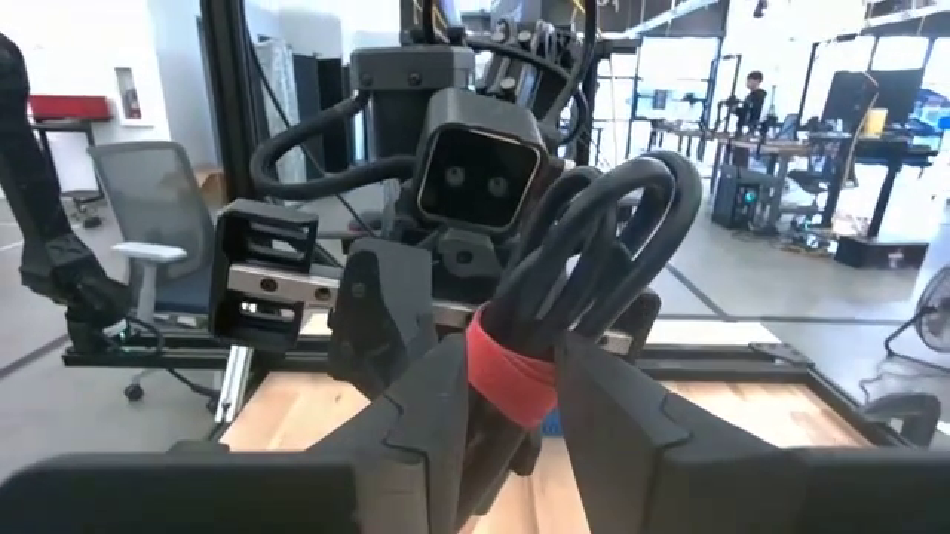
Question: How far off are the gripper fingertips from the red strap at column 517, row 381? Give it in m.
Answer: 0.007 meters

